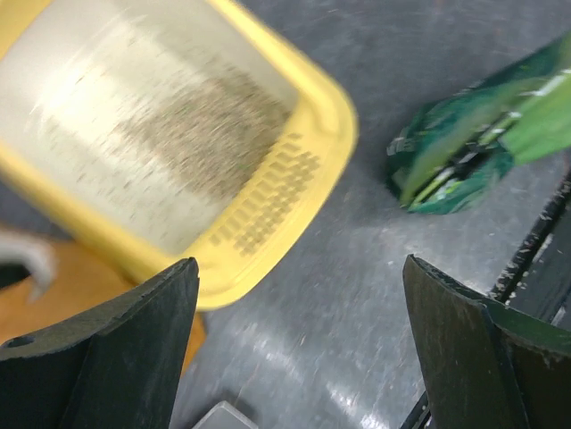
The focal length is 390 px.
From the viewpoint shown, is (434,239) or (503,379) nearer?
(503,379)

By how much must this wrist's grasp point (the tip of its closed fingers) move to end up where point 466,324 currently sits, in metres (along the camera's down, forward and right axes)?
(0.007, -0.059, 0.037)

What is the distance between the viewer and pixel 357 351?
1.513ft

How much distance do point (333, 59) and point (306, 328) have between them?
0.342 meters

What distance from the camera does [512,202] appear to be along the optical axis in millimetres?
481

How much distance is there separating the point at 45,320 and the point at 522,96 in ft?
1.317

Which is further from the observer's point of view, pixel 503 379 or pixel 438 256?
pixel 438 256

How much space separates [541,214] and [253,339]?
403mm

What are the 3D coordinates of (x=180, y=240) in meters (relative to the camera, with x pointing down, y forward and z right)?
(0.032, 0.470, -0.125)

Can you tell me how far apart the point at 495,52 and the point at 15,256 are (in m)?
0.577

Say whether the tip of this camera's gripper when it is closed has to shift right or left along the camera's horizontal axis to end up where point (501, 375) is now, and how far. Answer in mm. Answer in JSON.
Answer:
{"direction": "right", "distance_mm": 36}

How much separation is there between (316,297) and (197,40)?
0.355m

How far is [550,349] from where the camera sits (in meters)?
0.060

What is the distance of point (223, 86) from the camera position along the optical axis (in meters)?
0.487

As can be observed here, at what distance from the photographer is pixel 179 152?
474 mm

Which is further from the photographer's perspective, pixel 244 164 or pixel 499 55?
pixel 499 55

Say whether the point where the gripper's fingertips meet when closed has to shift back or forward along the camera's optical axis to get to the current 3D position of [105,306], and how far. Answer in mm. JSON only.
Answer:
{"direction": "back", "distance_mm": 51}

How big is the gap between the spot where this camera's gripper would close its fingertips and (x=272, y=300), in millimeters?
329

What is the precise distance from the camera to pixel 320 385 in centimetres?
45.7

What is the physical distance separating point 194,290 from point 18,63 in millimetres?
429

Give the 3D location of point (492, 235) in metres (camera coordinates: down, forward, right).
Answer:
(0.027, 0.477, 0.264)

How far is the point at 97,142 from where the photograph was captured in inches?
18.93

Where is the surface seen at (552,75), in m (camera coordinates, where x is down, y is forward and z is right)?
(-0.111, 0.295, 0.214)

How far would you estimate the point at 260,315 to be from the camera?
0.465m

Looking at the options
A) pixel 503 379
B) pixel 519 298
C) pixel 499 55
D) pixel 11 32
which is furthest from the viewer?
pixel 499 55

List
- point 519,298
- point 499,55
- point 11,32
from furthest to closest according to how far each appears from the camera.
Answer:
point 499,55 → point 519,298 → point 11,32

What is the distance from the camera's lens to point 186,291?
0.133 metres
